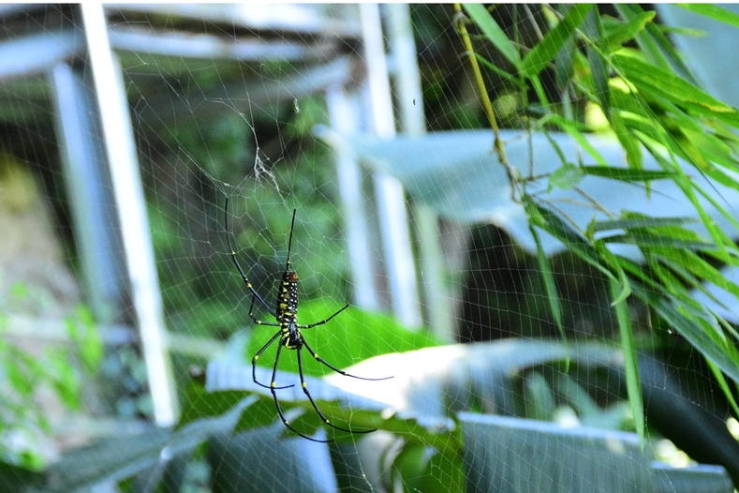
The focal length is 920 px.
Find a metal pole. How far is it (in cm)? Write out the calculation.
Position in the image: (352, 200)
Endpoints: (337, 84), (368, 309)
Span in pixels = √((368 − 337)² + (309 − 84)²) = 227 px
Real span ≈ 57.7 cm
Depth = focal length × real span ÷ span in pixels = 920 × 57.7 ÷ 227 = 233.9 cm
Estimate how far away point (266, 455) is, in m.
1.101
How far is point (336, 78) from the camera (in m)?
2.193
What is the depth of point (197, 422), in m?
1.158
